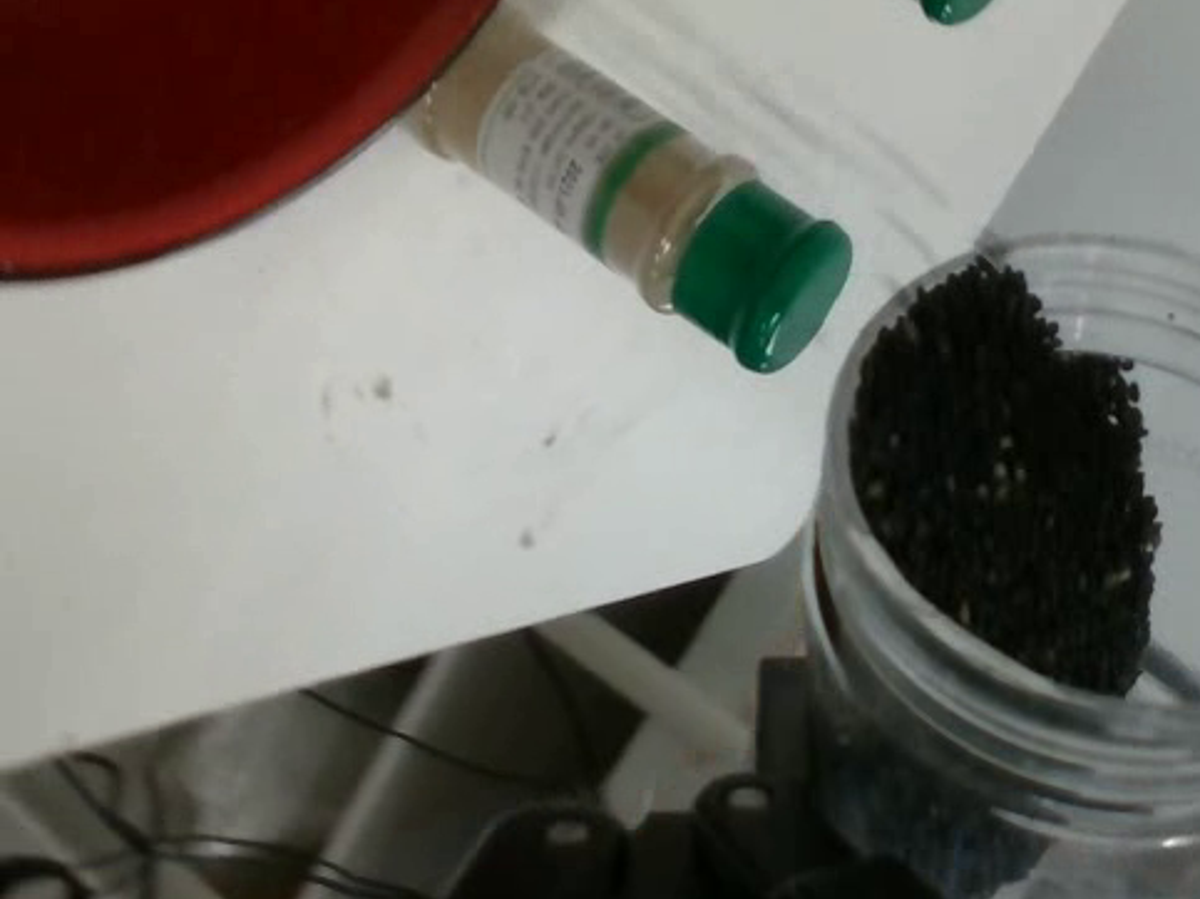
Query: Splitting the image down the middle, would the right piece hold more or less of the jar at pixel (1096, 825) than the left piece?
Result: More
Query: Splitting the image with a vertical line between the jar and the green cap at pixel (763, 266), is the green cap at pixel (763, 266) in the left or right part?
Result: Left
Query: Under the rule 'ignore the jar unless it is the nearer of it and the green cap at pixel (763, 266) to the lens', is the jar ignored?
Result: No
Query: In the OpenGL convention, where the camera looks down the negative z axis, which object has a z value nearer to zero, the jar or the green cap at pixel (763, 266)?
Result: The jar
